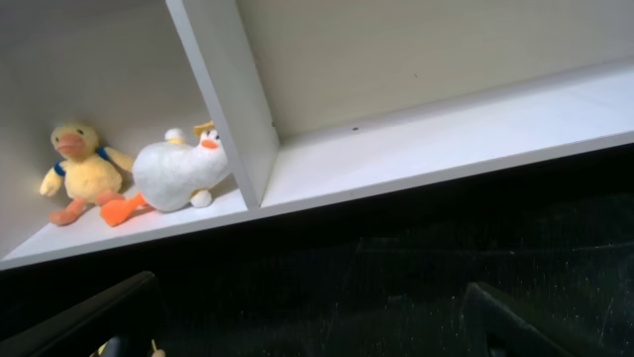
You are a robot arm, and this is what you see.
1. Could you estimate how far the divider at column 233, row 109 is from the camera?
A. 0.164 meters
B. 0.087 meters
C. 0.310 meters
D. 0.583 meters
C. 0.310 meters
2. Determine whether the divider at column 233, row 109 is positioned to the right of the gripper in the frame.
A. Yes
B. No
B. No
